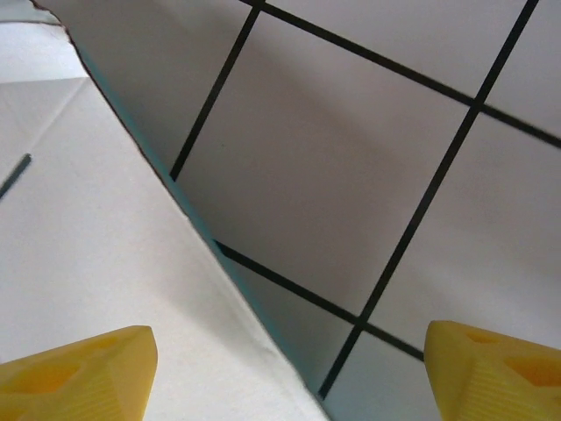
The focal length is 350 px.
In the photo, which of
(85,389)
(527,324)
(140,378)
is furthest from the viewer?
(527,324)

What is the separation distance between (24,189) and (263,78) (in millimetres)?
121

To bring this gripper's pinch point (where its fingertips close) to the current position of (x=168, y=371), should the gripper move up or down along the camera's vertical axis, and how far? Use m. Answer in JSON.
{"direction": "down", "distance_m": 0.035}

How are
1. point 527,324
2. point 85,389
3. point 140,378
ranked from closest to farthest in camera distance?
point 85,389 < point 140,378 < point 527,324

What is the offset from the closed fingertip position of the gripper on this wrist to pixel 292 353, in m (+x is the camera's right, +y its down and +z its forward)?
(0.003, 0.025, 0.053)

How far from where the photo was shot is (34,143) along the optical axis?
0.515 ft

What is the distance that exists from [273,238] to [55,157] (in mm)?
106

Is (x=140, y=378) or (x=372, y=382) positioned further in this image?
(x=372, y=382)

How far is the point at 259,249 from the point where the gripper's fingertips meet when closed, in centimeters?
5.9

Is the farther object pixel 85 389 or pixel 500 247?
pixel 500 247

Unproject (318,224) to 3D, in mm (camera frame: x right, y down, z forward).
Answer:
(16, 4, 145)

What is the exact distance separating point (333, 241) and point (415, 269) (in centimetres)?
3.5

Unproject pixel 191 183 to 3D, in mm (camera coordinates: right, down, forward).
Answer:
(-39, -13, 150)

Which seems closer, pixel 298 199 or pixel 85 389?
pixel 85 389

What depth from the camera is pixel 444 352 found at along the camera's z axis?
8.2 centimetres

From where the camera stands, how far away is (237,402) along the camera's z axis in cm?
14.8

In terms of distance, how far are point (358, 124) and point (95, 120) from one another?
115 millimetres

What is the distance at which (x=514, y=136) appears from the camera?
136mm

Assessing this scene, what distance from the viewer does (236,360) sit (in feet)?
0.49

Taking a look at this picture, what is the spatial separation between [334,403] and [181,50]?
16.5cm

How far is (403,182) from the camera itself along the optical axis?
141 mm

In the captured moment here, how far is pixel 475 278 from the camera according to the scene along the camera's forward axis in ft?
0.45

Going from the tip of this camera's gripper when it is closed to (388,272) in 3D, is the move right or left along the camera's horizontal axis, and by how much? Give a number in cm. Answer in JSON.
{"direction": "right", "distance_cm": 4.2}

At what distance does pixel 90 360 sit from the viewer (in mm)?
72

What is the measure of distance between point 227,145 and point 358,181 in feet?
0.19

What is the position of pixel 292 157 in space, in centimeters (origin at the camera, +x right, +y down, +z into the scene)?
(0.5, -2.4, 14.6)

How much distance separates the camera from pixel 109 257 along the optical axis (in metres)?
0.15
